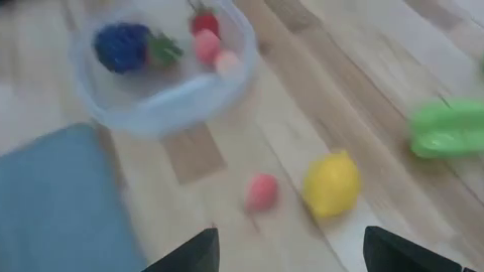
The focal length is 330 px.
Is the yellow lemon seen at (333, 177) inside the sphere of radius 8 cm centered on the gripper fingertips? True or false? false
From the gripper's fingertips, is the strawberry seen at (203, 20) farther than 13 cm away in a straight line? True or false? true
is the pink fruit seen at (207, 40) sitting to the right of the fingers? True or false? false
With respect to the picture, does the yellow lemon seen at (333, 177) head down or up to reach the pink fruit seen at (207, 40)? up
